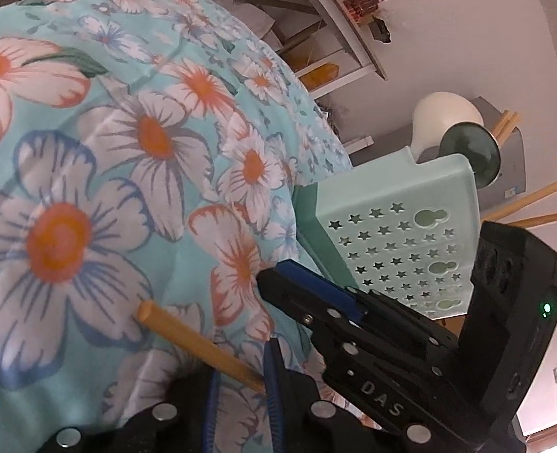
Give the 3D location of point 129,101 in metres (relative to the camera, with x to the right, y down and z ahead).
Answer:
(-0.051, -0.048, 0.097)

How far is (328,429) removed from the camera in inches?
2.58

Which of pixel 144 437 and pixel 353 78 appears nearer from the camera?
pixel 144 437

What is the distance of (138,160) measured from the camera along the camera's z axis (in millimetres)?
96

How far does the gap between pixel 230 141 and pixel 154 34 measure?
88 millimetres

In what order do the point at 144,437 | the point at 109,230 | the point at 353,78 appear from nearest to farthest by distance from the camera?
1. the point at 144,437
2. the point at 109,230
3. the point at 353,78

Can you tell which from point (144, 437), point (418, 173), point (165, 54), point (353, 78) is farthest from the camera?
point (353, 78)

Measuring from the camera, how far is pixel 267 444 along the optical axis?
0.105 meters

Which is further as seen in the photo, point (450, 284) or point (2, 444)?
point (450, 284)

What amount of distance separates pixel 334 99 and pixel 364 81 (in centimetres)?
26.3

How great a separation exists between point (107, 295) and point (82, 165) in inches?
1.52

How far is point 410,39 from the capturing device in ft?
5.735

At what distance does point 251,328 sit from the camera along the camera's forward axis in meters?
0.125

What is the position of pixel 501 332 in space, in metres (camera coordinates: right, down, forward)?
(0.085, 0.034, 0.090)

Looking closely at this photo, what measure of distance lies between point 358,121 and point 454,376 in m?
2.335

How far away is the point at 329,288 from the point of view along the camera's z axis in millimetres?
163

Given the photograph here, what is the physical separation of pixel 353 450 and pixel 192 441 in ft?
0.130

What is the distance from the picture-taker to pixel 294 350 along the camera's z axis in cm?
15.1

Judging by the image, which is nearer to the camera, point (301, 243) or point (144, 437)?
point (144, 437)

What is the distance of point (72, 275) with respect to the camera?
0.211 ft

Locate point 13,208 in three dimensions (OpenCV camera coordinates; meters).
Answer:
(-0.062, -0.007, 0.055)

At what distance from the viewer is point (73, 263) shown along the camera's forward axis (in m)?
0.066

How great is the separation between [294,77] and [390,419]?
38.6 cm
